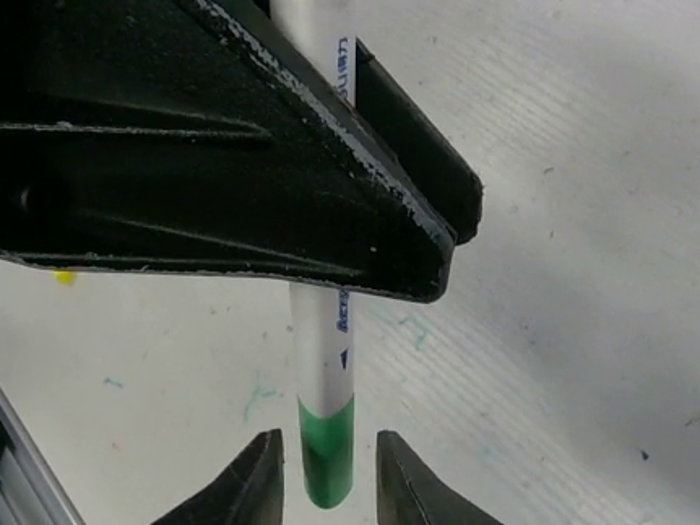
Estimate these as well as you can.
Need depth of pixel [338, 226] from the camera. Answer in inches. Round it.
4 inches.
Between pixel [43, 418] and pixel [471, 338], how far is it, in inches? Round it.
12 inches.
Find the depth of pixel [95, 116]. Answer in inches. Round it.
4 inches.
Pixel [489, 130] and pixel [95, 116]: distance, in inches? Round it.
7 inches.
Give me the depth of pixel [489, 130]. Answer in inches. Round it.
10 inches.
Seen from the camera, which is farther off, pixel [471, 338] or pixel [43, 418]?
Pixel [43, 418].
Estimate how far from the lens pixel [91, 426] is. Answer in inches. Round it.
15 inches.
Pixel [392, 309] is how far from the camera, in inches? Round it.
11 inches.
